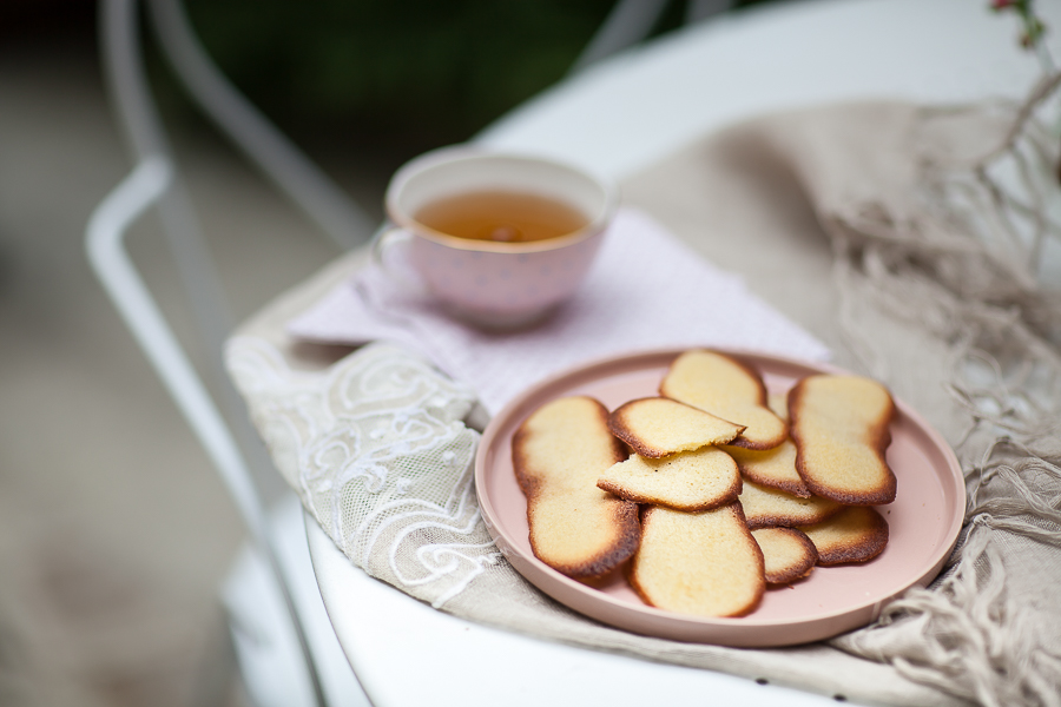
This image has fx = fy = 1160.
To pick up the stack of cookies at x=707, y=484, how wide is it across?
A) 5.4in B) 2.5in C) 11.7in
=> A)
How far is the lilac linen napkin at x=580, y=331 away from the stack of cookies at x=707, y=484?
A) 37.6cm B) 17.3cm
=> B)
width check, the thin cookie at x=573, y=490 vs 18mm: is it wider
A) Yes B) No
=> A)
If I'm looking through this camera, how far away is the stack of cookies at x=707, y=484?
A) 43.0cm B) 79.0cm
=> A)
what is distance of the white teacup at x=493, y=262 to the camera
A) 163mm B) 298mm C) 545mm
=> C)
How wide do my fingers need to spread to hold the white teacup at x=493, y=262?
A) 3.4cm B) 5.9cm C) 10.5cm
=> C)
